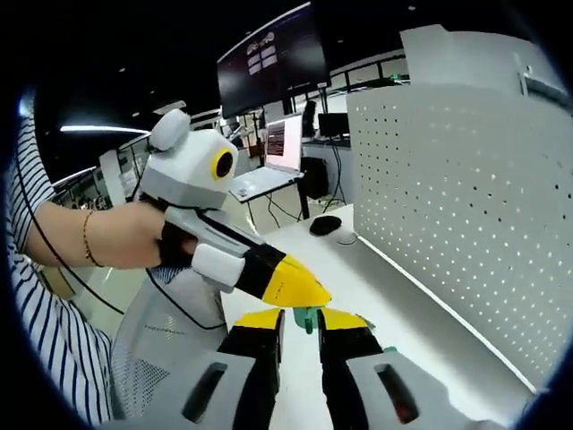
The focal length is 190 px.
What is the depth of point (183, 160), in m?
0.11
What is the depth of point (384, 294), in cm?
33.0
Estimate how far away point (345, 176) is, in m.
2.45
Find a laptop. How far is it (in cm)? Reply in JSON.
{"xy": [283, 145], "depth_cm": 76.3}
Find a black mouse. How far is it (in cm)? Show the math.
Position in the image: (323, 226)
Edges: (311, 226), (339, 226)
Apparent span = 339 - 311 = 28 px
Physical span: about 8.7 cm
Depth = focal length * physical span / apparent span = 190 * 8.7 / 28 = 59.0 cm
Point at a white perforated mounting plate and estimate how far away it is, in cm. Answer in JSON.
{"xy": [434, 217], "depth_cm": 25.6}
